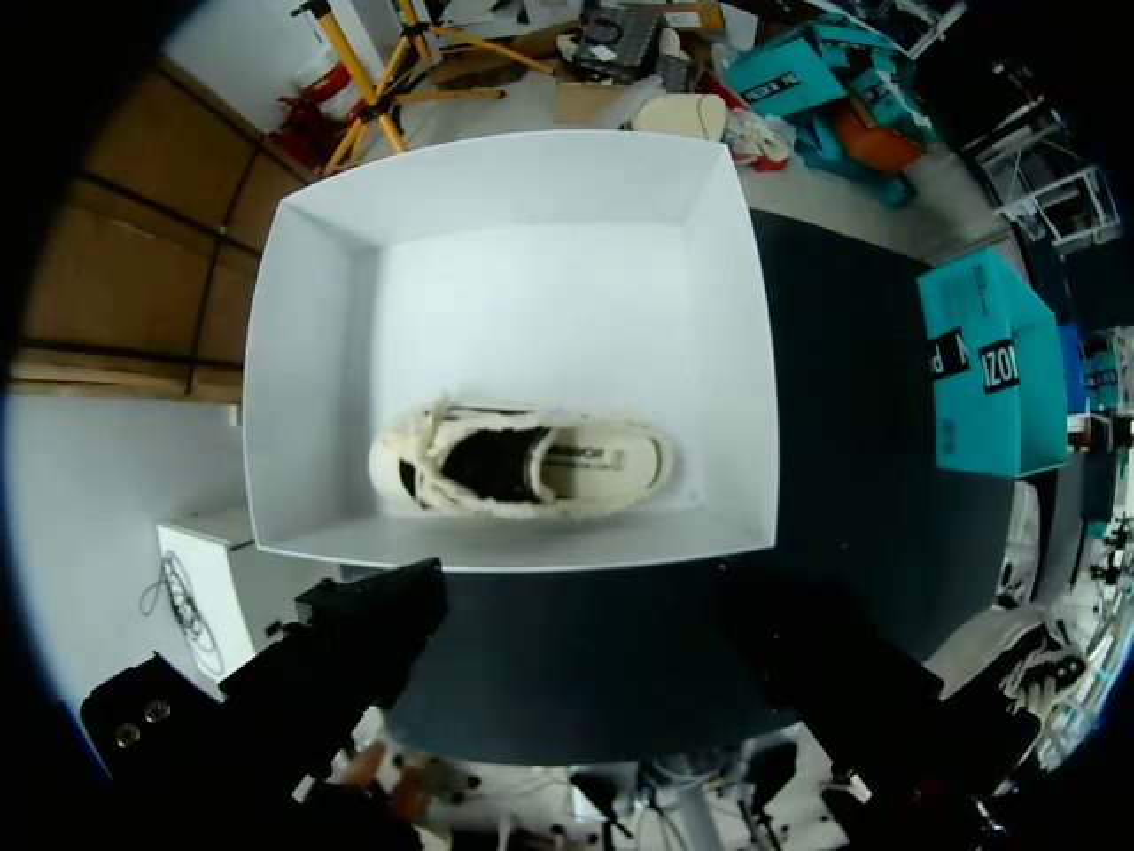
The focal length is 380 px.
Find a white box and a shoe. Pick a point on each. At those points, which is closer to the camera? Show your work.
White box: pixel (573, 270), depth ~ 33.9 cm
Shoe: pixel (458, 460), depth ~ 28.2 cm
Comparison: 28.2 < 33.9
Closer: shoe
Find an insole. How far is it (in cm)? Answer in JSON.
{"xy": [596, 461], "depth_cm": 31.2}
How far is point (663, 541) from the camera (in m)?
0.243
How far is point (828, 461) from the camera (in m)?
0.348
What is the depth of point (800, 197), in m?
1.111
